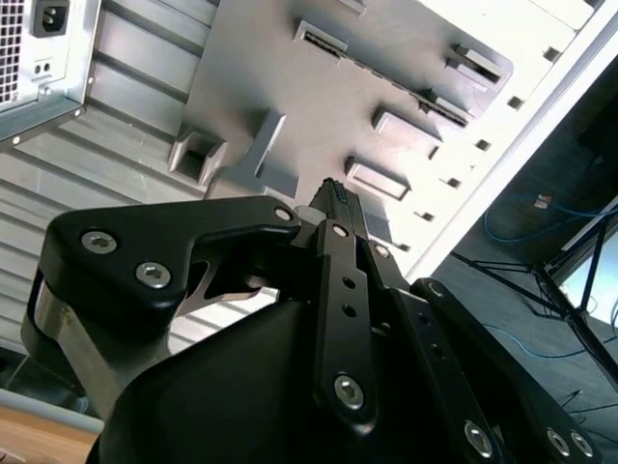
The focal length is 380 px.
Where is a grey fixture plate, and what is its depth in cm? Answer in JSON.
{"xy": [256, 68], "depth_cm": 29.5}
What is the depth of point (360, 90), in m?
0.298
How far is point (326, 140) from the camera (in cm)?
32.1
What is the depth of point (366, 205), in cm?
35.0
